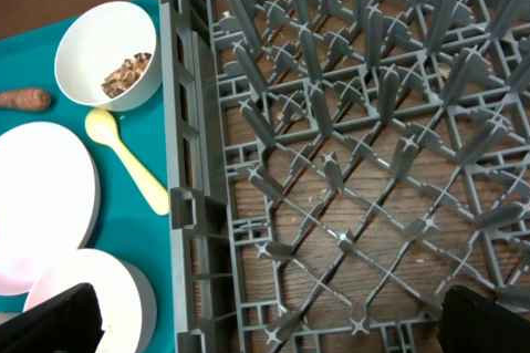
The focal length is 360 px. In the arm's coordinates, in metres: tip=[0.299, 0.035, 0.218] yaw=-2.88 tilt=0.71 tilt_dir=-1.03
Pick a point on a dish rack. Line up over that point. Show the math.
Dish rack: at (312, 195)
Spot straight below the gripper: (327, 276)
Offset right in the image: about -0.013 m
Offset up in the image: about 0.071 m
Image right, in the arm's axes = (cos(yaw), sin(yaw)) = (cos(-2.88), sin(-2.88)) = (-0.966, -0.259)
Image up, in the arm's axes = (-sin(yaw), cos(yaw)) = (0.259, -0.966)
Move = offset right * image right + offset up * image up = -0.013 * (-0.966, -0.259) + 0.071 * (0.259, -0.966) = (0.031, -0.065) m
Goal = tip + move = (0.299, 0.035) + (0.031, -0.065) = (0.330, -0.030) m
Length of the move = sqrt(0.031^2 + (-0.065)^2) = 0.072 m
Lined up before moving (within 0.02 m)? 0.072 >= 0.02, so no
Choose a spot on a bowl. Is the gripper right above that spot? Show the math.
Bowl: at (111, 33)
Spot straight below the gripper: (327, 276)
Offset right in the image: about -0.231 m
Offset up in the image: about 0.259 m
Image right, in the arm's axes = (cos(yaw), sin(yaw)) = (cos(-2.88), sin(-2.88)) = (-0.966, -0.259)
Image up, in the arm's axes = (-sin(yaw), cos(yaw)) = (0.259, -0.966)
Move = offset right * image right + offset up * image up = -0.231 * (-0.966, -0.259) + 0.259 * (0.259, -0.966) = (0.290, -0.190) m
Goal = tip + move = (0.299, 0.035) + (0.290, -0.190) = (0.589, -0.155) m
Length of the move = sqrt(0.290^2 + (-0.190)^2) = 0.347 m
Lined up (within 0.02 m)? 0.347 >= 0.02, so no
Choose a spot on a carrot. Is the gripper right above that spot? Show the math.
Carrot: at (30, 100)
Spot straight below the gripper: (327, 276)
Offset right in the image: about -0.333 m
Offset up in the image: about 0.191 m
Image right, in the arm's axes = (cos(yaw), sin(yaw)) = (cos(-2.88), sin(-2.88)) = (-0.966, -0.259)
Image up, in the arm's axes = (-sin(yaw), cos(yaw)) = (0.259, -0.966)
Move = offset right * image right + offset up * image up = -0.333 * (-0.966, -0.259) + 0.191 * (0.259, -0.966) = (0.371, -0.098) m
Goal = tip + move = (0.299, 0.035) + (0.371, -0.098) = (0.670, -0.063) m
Length of the move = sqrt(0.371^2 + (-0.098)^2) = 0.384 m
Lined up (within 0.02 m)? 0.384 >= 0.02, so no
